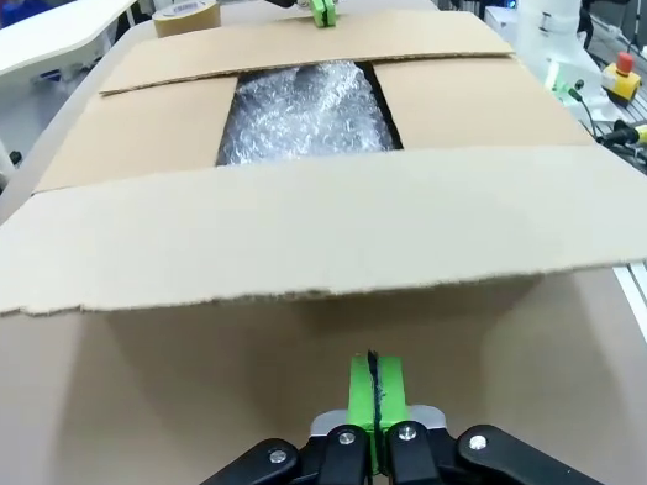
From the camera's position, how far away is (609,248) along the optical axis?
0.136m

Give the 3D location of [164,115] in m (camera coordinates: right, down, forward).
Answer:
(-0.109, -0.088, 0.285)

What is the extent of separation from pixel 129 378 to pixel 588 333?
1.008 feet

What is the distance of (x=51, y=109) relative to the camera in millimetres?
2526

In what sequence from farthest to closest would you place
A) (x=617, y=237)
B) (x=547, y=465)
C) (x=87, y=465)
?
1. (x=87, y=465)
2. (x=617, y=237)
3. (x=547, y=465)

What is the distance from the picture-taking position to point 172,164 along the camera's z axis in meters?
0.241

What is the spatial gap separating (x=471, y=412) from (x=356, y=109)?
0.661 feet

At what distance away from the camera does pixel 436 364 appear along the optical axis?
256 millimetres

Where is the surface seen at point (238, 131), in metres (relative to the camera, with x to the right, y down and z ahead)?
(-0.055, -0.072, 0.280)

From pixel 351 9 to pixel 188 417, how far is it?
2.347 feet

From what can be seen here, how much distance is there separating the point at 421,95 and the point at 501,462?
0.795 ft

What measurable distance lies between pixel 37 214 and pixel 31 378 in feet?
0.448

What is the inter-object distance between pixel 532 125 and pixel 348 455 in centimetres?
23.1

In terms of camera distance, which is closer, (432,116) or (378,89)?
(432,116)

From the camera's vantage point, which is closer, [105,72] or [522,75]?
[522,75]

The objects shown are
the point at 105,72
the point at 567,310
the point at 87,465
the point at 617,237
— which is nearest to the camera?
the point at 617,237

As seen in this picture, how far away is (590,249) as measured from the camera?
0.450 feet

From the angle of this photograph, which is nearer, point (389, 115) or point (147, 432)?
point (147, 432)

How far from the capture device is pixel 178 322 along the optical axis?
0.949ft

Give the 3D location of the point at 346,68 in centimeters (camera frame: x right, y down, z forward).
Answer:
(1.6, -12.7, 30.9)

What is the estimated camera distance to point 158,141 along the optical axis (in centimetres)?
26.2

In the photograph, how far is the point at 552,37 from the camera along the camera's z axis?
24.64 inches

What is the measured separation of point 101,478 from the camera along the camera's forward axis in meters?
0.214
